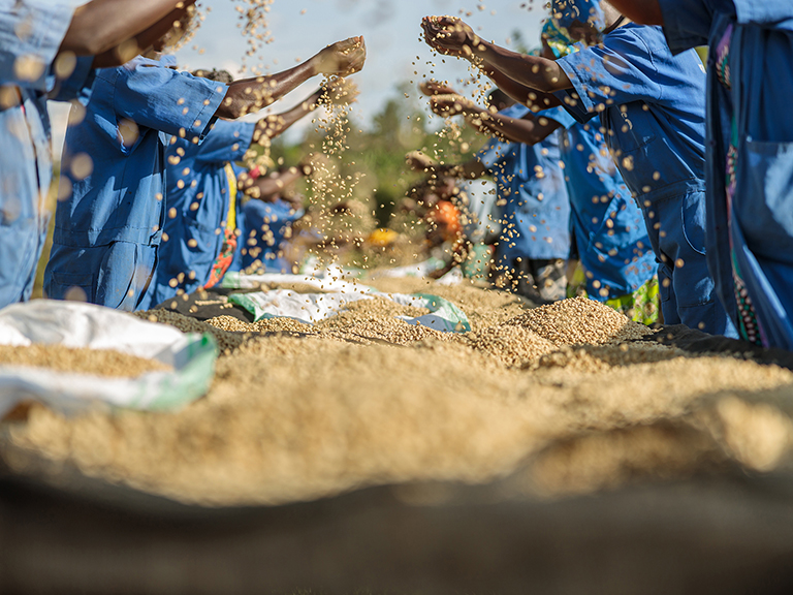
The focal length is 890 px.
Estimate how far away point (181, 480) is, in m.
1.286
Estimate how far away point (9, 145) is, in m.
1.733
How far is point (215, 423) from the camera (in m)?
1.337
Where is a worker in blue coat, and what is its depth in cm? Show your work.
Location: (137, 166)
Edges: (44, 287), (348, 39)
Size in pixels = sqrt((348 - 44)^2 + (287 - 39)^2) = 392 px
Real size ≈ 101.8 cm
Distance = focal length * real size / size in pixels = 890 * 101.8 / 392 = 231.1 cm
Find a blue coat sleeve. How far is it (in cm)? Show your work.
Location: (165, 98)
Edges: (97, 75), (216, 111)
Size in pixels = sqrt((216 - 97)^2 + (111 - 75)^2) = 124 px
Real size ≈ 30.7 cm
Distance = focal length * real size / size in pixels = 890 * 30.7 / 124 = 220.3 cm
